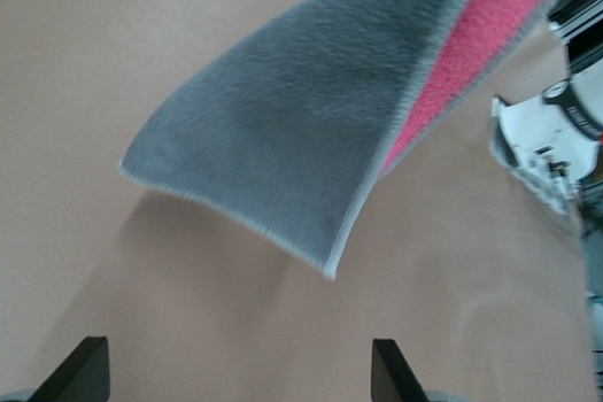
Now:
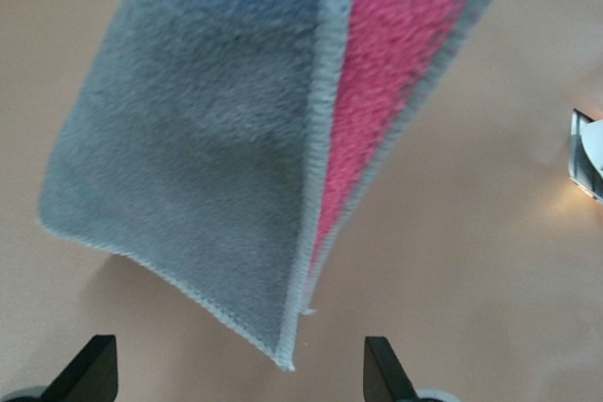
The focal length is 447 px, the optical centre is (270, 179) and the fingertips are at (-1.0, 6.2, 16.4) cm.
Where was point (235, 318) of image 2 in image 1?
[294, 242]
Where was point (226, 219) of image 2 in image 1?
[300, 174]
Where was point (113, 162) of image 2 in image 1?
[224, 131]
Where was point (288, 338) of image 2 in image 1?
[336, 255]
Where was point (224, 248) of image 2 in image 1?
[292, 194]
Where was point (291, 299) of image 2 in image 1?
[343, 228]
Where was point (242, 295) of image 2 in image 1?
[301, 228]
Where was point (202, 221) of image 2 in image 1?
[278, 174]
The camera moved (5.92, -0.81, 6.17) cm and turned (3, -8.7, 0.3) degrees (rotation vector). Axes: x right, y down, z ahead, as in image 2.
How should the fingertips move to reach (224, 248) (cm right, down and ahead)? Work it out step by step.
In image 1: (292, 194)
Lens distortion: small
Without the rotation = (292, 194) rotated by (-3, 8.7, -0.3) degrees = (361, 218)
Parallax in x = 361 - 224 = 137 px
Pixels from centre = 361 - 270 = 91 px
Depth = (focal length * move right - pixels from centre * move ahead) / parallax = (447 * 5.92 - 91 * 6.17) / 137 = (2646.24 - 561.47) / 137 = 2084.77 / 137 = 15.2 cm
Right of the camera = (x - centre x) * depth / focal length = (224 - 270) * 15.2 / 447 = -1.6 cm
Down from the camera = (y - centre y) * depth / focal length = (248 - 179) * 15.2 / 447 = 2.3 cm
Offset = (right, down, depth) - fingertips = (-1.6, 2.3, 15.2) - (-1.0, 6.2, 16.4) = (-0.6, -3.9, -1.2) cm
Between the fingers? no
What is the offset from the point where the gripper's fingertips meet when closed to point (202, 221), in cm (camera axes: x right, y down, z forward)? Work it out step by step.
In image 1: (278, 174)
Lens distortion: small
Without the rotation = (278, 174) rotated by (-3, 8.7, -0.3) degrees = (347, 197)
Parallax in x = 347 - 202 = 145 px
Pixels from centre = 347 - 270 = 77 px
Depth = (focal length * move right - pixels from centre * move ahead) / parallax = (447 * 5.92 - 77 * 6.17) / 145 = (2646.24 - 475.09) / 145 = 2171.15 / 145 = 15.0 cm
Right of the camera = (x - centre x) * depth / focal length = (202 - 270) * 15.0 / 447 = -2.3 cm
Down from the camera = (y - centre y) * depth / focal length = (221 - 179) * 15.0 / 447 = 1.4 cm
Offset = (right, down, depth) - fingertips = (-2.3, 1.4, 15.0) - (-1.0, 6.2, 16.4) = (-1.3, -4.8, -1.4) cm
Between the fingers? no
